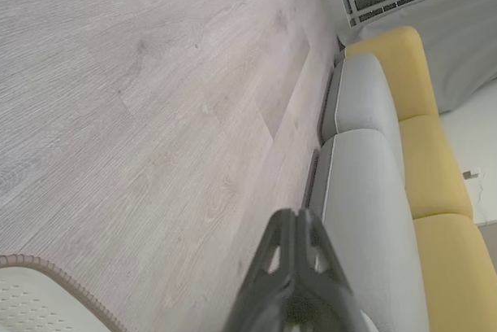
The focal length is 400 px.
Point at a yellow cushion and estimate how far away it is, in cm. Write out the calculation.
Position in the image: (395, 45)
Endpoints: (379, 35), (409, 117)
Size in the image = √((409 - 379)² + (117 - 35)²) = 87 px
Actual size ≈ 66.0 cm
Depth = focal length × actual size / size in the image = 400 × 66.0 / 87 = 303.4 cm
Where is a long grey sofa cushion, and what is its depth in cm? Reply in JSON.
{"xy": [360, 203], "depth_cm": 141.5}
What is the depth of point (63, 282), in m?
0.399
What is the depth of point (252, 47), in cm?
149.3
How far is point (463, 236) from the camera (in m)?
1.945
